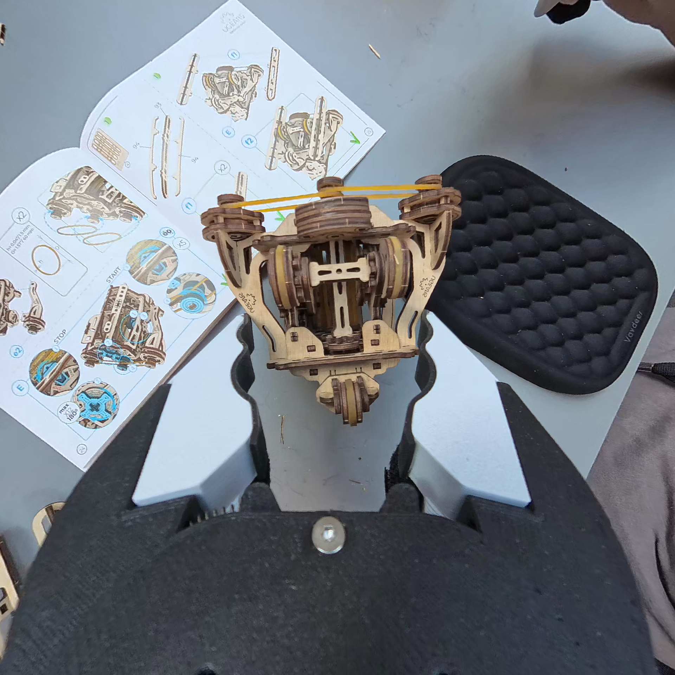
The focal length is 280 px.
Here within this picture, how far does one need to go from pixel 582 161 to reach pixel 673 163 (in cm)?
7.8

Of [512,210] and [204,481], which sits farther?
[512,210]

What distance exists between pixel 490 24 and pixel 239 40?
7.44 inches

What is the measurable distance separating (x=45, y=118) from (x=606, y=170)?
400mm

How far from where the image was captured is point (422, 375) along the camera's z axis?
10.5 cm

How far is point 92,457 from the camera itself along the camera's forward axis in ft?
0.578

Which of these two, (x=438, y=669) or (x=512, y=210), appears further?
(x=512, y=210)

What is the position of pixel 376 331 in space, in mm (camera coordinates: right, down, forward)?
(18, -3, 129)

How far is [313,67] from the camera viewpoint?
0.202 m

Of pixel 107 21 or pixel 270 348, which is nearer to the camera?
pixel 270 348

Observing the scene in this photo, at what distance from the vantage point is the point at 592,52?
0.223m

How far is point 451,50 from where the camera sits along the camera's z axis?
213 millimetres

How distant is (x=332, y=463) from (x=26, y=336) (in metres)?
0.206

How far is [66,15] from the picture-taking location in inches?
7.37

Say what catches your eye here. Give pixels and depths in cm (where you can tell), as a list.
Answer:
- yellow rubber band (366, 188)
- part-built wooden model (330, 288): 13.4 cm
- grey table (475, 91): 21.3 cm
- instruction booklet (153, 204): 18.6 cm

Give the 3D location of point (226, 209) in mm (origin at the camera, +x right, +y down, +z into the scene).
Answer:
(-49, -57, 125)

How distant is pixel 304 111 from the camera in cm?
19.7

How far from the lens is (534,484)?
0.201 ft
